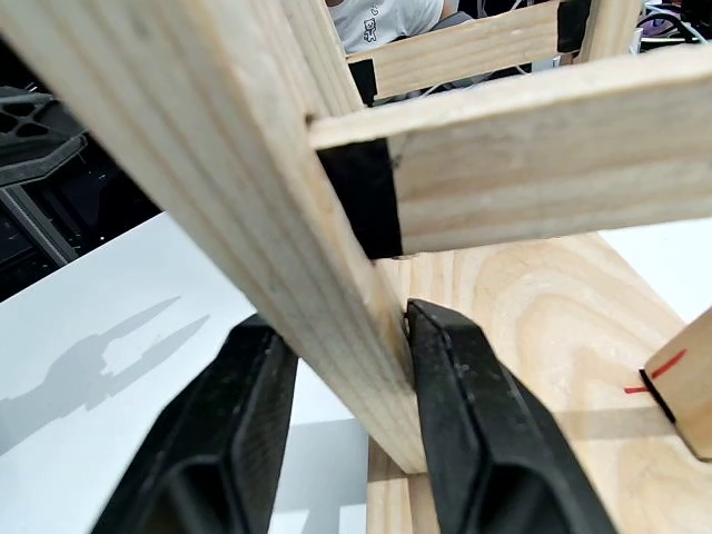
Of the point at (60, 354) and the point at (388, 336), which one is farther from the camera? The point at (60, 354)
